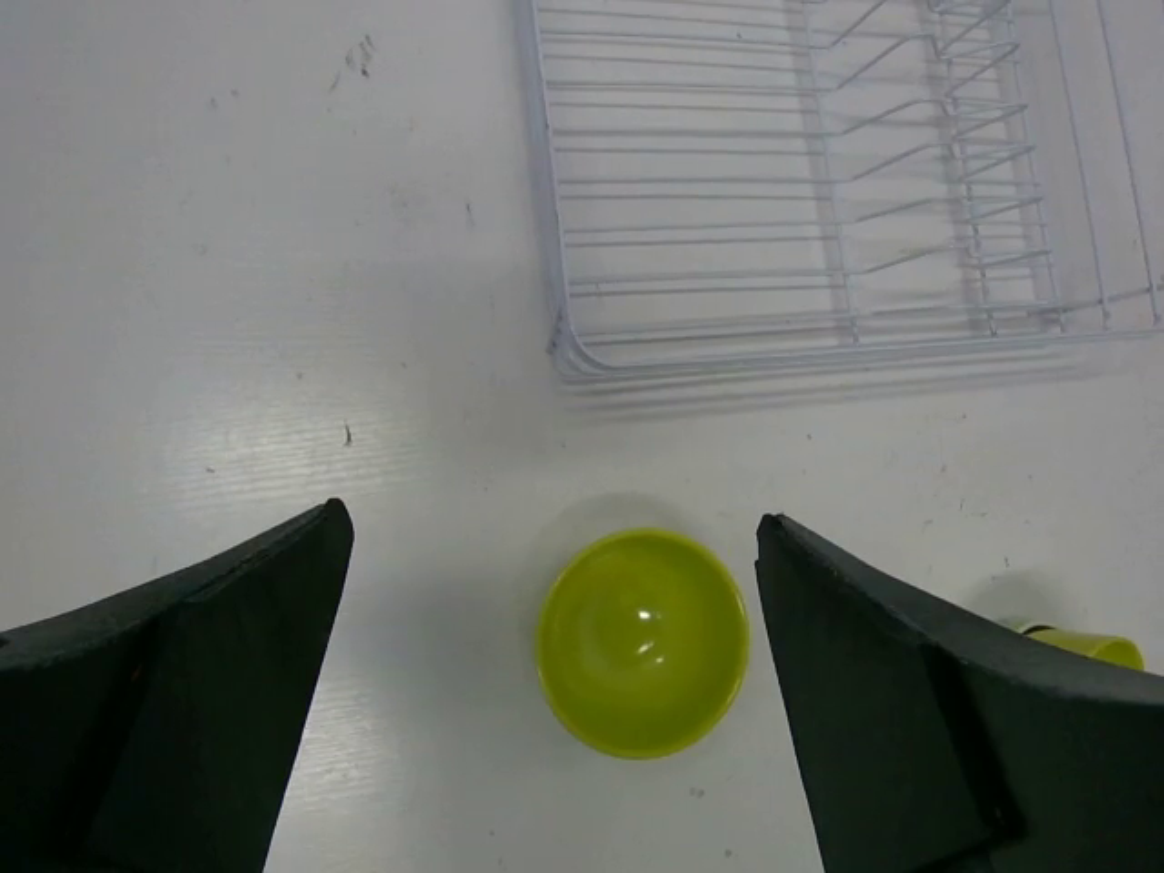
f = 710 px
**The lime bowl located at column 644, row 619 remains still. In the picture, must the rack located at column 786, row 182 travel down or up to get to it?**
down

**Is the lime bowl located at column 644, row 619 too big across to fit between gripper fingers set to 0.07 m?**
yep

